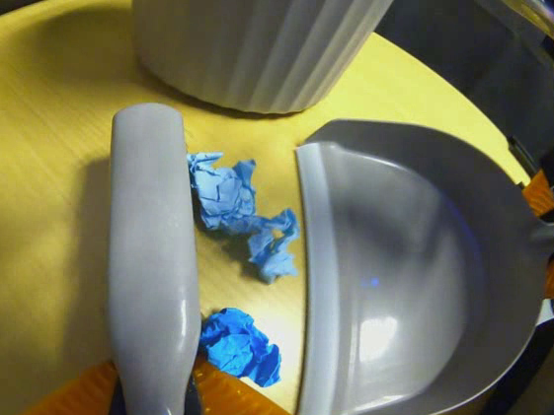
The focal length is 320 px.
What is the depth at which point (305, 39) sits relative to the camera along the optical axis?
0.550 feet

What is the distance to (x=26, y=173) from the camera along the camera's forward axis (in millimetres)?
152

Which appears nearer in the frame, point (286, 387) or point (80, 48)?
point (286, 387)

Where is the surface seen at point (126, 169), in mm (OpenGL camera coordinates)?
(-64, 20, -124)

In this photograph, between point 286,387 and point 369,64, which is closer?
point 286,387

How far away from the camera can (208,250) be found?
17.4 centimetres

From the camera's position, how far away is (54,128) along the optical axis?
175mm

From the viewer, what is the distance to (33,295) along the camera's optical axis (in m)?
0.123

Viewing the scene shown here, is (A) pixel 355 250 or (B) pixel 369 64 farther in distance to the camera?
(B) pixel 369 64

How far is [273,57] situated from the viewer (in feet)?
0.590

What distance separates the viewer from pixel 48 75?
19.6cm

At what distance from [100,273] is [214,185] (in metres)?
0.086

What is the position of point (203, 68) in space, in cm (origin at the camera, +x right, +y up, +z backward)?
(-4.2, 10.8, -19.3)

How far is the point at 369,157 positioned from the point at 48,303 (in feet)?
0.850

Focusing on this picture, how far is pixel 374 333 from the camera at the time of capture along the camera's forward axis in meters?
0.185

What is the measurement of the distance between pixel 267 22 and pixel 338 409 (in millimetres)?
253

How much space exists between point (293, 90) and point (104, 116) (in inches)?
5.46

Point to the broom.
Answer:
[150, 252]
